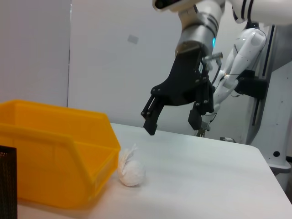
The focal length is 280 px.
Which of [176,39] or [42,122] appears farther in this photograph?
[176,39]

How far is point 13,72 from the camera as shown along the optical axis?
626 mm

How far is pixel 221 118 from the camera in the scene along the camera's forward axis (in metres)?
2.465

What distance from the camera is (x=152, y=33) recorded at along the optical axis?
83.6 cm

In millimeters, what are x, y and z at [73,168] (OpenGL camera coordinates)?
(-97, -81, -388)

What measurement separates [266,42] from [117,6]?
148.2 cm

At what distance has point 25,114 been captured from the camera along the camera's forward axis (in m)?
0.529

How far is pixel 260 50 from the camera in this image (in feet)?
6.076

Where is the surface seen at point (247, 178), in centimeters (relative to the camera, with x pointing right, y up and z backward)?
(21.9, -14.3, -58.9)

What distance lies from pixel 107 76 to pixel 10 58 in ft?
1.055

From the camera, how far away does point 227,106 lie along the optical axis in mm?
2431

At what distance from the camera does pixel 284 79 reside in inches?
76.43

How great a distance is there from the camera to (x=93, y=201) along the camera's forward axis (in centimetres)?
44.7

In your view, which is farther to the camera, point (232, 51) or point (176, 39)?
point (232, 51)

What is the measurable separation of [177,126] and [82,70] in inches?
13.77

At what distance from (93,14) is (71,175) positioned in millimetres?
594

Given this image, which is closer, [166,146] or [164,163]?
[164,163]
